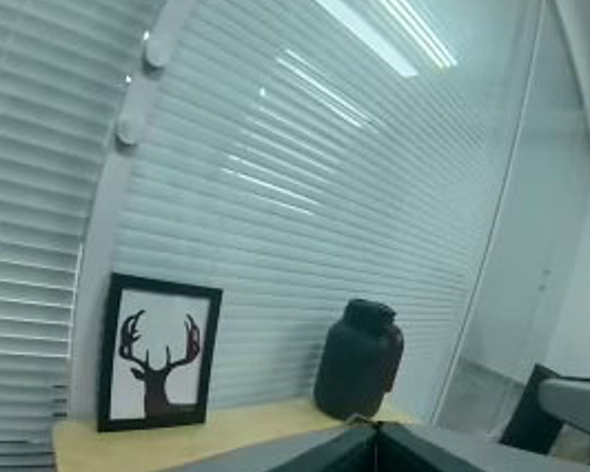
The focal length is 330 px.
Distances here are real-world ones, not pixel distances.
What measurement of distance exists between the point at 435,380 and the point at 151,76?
1167 millimetres

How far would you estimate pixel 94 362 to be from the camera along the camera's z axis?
1.320 feet

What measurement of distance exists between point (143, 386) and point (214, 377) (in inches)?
5.74

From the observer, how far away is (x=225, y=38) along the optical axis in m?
0.46

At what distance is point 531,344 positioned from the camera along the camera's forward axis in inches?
71.66

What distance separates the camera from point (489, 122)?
0.92 metres

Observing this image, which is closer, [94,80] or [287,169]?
[94,80]

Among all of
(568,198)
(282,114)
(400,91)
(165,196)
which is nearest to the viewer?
(165,196)

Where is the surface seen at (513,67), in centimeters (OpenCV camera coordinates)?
(74.3, -62.4, 95.6)

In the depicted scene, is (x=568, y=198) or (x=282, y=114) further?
(x=568, y=198)

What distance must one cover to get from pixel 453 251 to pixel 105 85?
3.016 feet

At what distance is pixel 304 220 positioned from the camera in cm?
60.4

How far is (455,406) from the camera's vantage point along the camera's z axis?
119.8cm

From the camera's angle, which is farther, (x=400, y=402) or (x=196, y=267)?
(x=400, y=402)

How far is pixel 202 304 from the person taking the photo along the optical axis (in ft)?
1.57

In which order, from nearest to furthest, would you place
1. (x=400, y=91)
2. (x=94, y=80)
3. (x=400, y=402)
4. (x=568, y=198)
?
1. (x=94, y=80)
2. (x=400, y=91)
3. (x=400, y=402)
4. (x=568, y=198)

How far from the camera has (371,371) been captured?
544 mm

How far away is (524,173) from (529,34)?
1.888 feet

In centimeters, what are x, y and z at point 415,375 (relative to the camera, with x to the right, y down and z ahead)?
(36.4, 44.3, 94.5)

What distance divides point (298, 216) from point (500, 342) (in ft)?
4.50

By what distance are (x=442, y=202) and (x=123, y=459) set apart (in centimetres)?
86.5

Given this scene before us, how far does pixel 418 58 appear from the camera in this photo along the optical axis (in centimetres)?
68.4

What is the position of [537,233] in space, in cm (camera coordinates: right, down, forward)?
(121.6, -2.3, 140.2)
